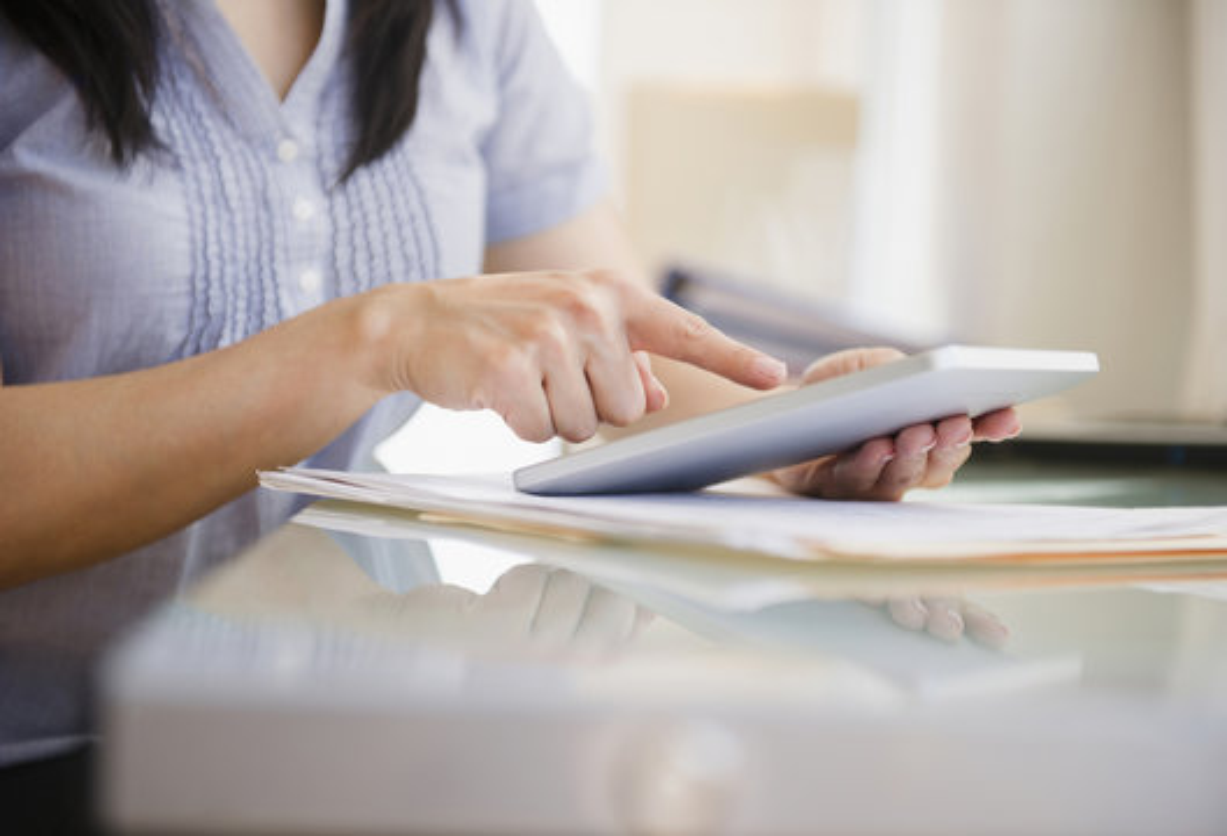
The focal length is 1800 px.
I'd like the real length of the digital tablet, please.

About 0.225 m

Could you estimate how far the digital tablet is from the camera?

About 0.673 m

